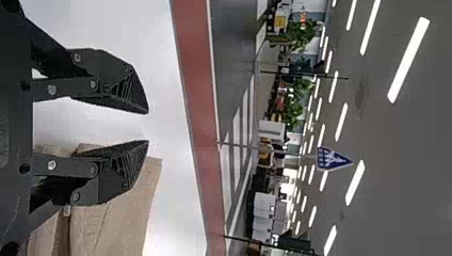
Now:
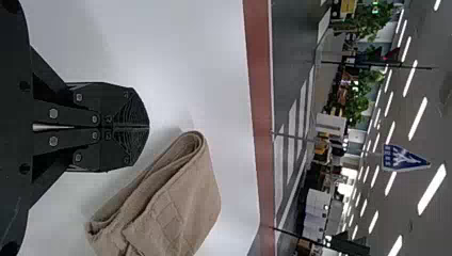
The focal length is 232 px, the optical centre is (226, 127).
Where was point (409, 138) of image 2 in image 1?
[336, 139]
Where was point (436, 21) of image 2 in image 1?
[349, 40]
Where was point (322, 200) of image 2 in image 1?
[268, 201]
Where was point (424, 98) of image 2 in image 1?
[345, 104]
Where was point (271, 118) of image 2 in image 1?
[216, 128]
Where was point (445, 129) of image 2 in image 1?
[361, 130]
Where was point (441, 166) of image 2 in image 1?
[361, 162]
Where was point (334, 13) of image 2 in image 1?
[269, 27]
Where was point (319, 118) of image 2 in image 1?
[261, 125]
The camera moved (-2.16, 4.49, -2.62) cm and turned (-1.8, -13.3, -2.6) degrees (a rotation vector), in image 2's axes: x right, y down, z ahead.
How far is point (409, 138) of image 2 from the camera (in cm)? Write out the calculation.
Match in image 1: (336, 139)
Lens distortion: small
Without the rotation = (336, 139) rotated by (1.8, 13.3, 2.6) degrees = (411, 140)
Shift in x = 411 - 409 = 2 px, too small to triangulate
Estimated depth: about 615.1 cm
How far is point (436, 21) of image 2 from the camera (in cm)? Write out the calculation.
Match in image 1: (349, 40)
Lens distortion: small
Without the rotation = (349, 40) rotated by (1.8, 13.3, 2.6) degrees = (437, 23)
Shift in y = 23 - 21 = 2 px, too small to triangulate
Estimated depth: about 592.2 cm
